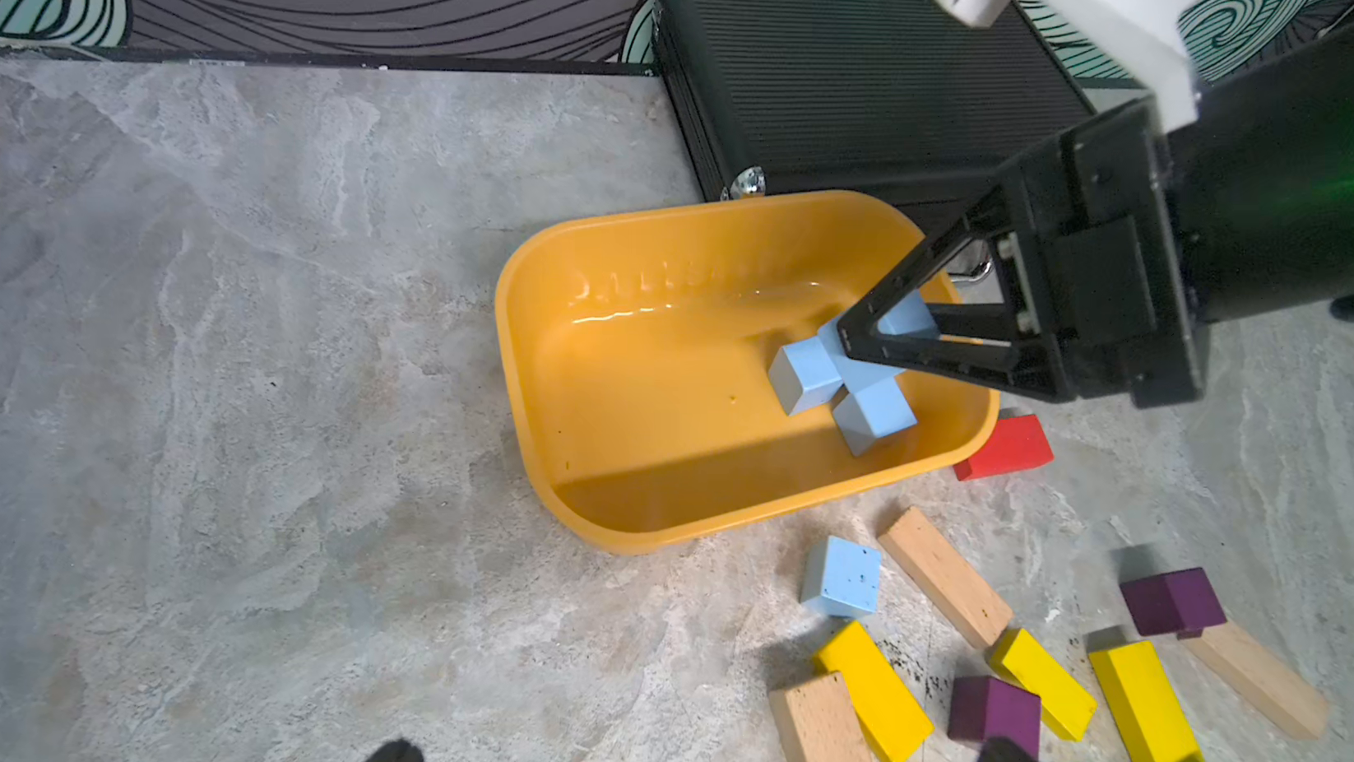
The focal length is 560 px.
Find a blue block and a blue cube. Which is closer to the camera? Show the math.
Blue block: at (841, 564), depth ~ 27.7 cm
Blue cube: at (874, 410), depth ~ 31.1 cm
Depths: 27.7 < 31.1
Closer to the camera: blue block
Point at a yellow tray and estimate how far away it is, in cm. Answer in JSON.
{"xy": [654, 307], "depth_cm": 34.3}
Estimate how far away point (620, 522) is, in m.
0.29
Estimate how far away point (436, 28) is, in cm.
41.3
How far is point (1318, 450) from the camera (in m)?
0.40
